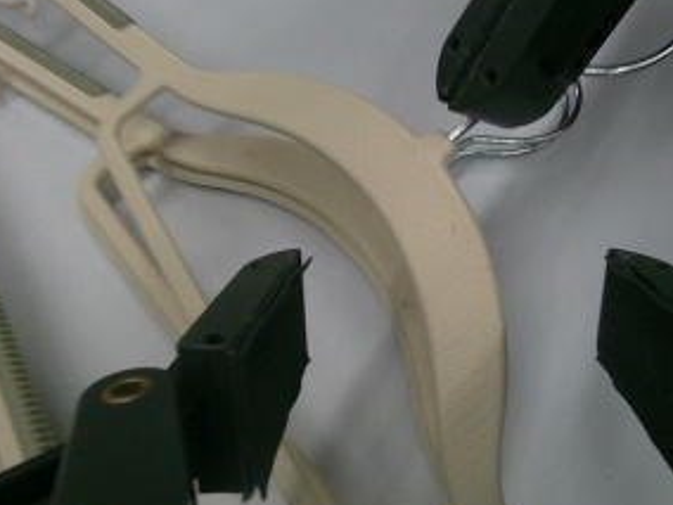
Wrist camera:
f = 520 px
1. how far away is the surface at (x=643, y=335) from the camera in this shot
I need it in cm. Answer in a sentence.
The distance between the lens and the surface at (x=643, y=335) is 8.0 cm.
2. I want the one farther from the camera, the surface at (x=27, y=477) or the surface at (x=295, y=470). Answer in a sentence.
Of the surface at (x=27, y=477) and the surface at (x=295, y=470), the camera is farther from the surface at (x=295, y=470).
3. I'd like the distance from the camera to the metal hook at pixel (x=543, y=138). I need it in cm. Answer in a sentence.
The estimated depth of the metal hook at pixel (x=543, y=138) from the camera is 16.5 cm.
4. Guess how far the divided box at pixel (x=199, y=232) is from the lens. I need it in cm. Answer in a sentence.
I'd need a view that shows the divided box, and this one doesn't.
